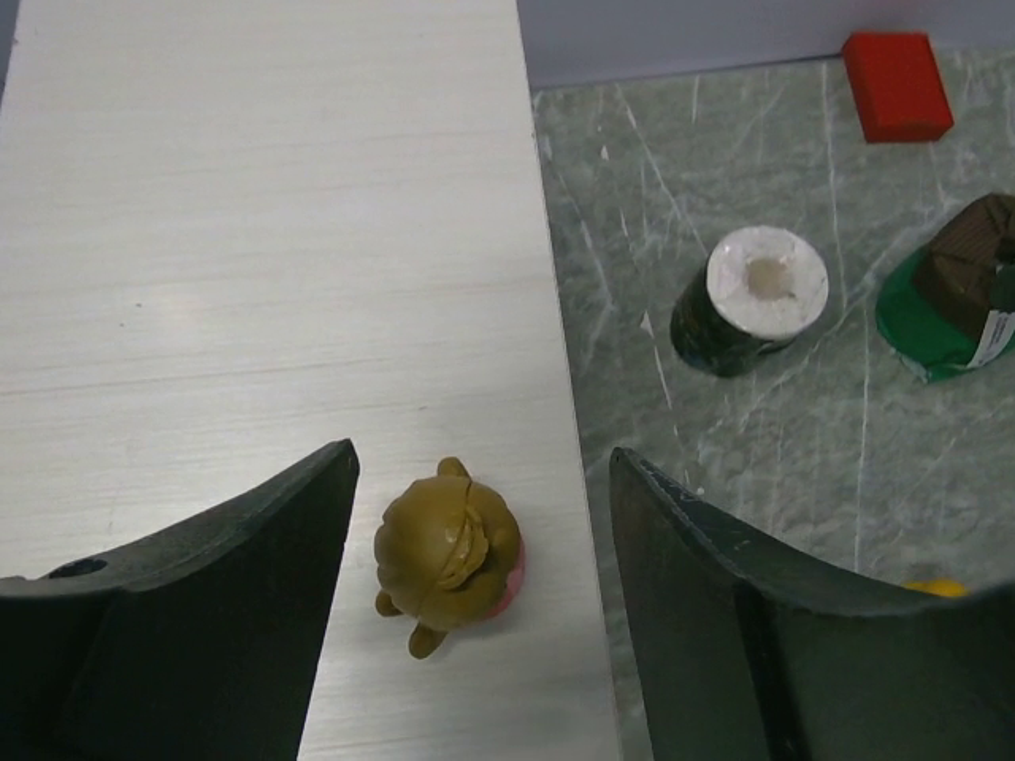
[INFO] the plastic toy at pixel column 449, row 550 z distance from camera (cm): 13.4
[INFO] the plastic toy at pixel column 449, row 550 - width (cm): 3.5
